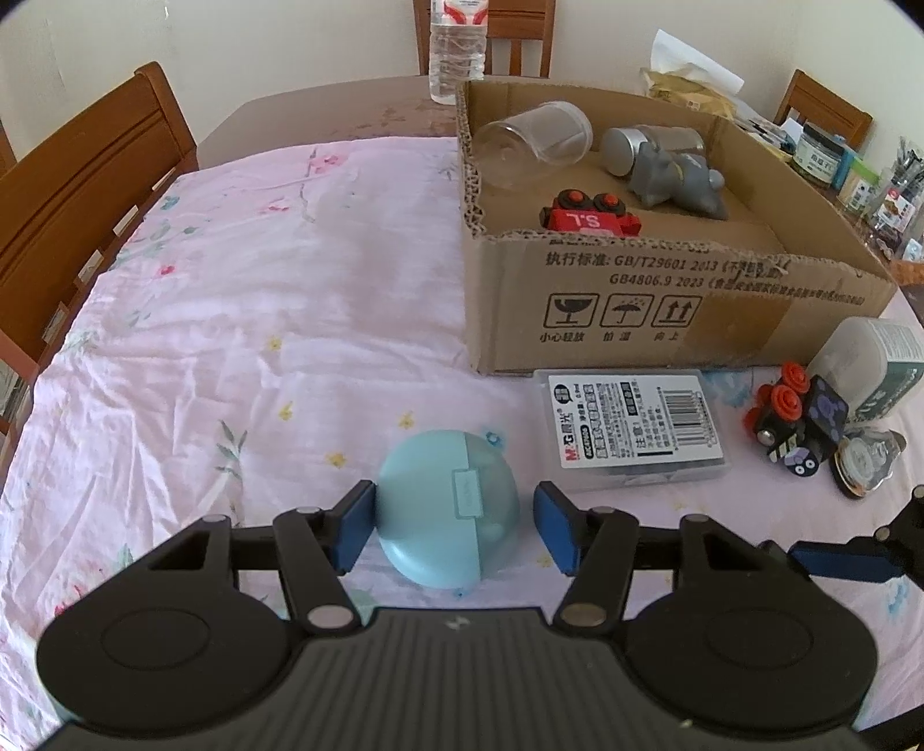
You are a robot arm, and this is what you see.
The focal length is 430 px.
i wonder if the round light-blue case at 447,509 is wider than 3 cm Yes
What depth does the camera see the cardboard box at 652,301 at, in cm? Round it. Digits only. 16
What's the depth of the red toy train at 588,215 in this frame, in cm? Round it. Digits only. 20
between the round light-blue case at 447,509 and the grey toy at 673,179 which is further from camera grey toy
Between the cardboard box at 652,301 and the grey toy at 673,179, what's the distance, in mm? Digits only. 155
